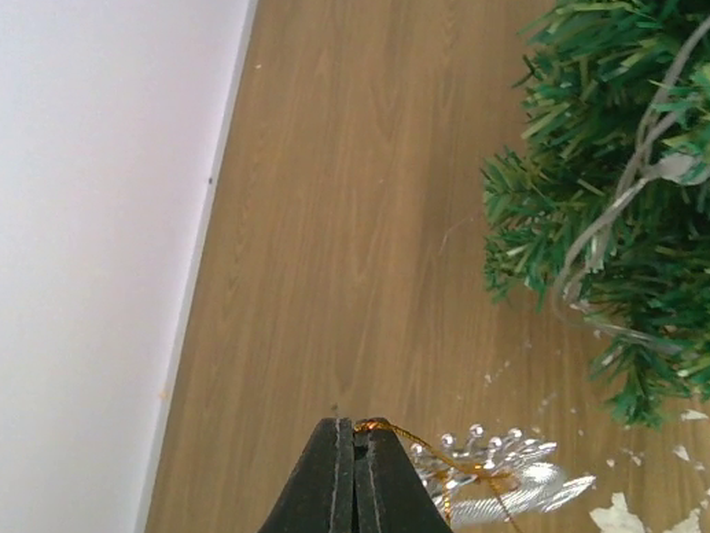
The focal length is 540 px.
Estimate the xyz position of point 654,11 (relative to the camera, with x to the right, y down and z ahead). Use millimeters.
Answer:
(93, -79, 165)

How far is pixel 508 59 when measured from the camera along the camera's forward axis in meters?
0.481

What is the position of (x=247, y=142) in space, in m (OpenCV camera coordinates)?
(-0.130, -0.150, 0.650)

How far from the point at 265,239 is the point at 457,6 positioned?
310mm

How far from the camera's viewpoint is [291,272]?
55.1 cm

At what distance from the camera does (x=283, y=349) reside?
0.530 m

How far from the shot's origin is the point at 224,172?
65.8cm

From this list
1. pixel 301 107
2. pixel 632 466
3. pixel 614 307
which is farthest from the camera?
pixel 301 107

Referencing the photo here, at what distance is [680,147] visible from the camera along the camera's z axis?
13.3 cm

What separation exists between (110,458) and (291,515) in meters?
0.597

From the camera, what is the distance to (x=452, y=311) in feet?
1.455

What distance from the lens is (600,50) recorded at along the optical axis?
7.14 inches

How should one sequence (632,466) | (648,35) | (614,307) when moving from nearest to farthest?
1. (648,35)
2. (614,307)
3. (632,466)

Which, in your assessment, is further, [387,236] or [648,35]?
[387,236]

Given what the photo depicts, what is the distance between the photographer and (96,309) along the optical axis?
22.18 inches

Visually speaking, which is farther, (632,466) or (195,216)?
(195,216)

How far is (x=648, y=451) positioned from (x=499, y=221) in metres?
0.191

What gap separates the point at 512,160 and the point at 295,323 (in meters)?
0.320

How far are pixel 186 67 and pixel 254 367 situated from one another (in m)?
0.389

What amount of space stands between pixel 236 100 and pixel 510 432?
516 mm

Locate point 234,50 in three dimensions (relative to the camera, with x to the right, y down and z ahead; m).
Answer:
(-0.167, -0.299, 0.738)

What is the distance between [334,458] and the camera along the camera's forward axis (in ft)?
0.254

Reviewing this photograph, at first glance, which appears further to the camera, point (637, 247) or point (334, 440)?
point (637, 247)
